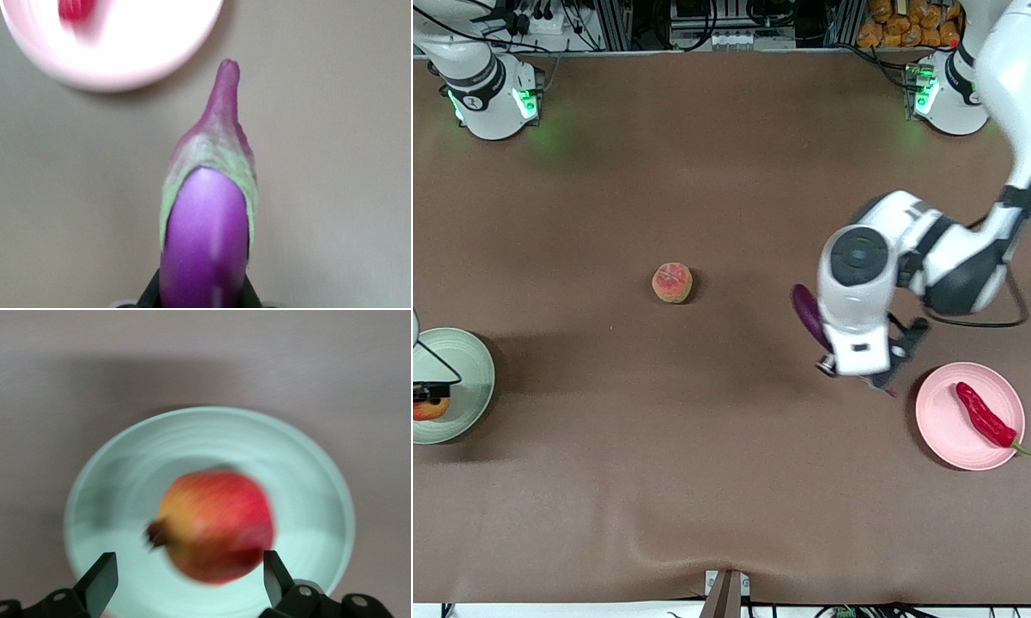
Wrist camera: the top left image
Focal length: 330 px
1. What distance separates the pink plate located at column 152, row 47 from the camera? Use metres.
0.28 m.
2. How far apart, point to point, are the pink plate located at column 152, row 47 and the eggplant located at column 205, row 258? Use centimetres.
22 cm.
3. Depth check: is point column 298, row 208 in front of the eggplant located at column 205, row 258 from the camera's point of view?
No.
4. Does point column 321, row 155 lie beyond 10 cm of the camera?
Yes.
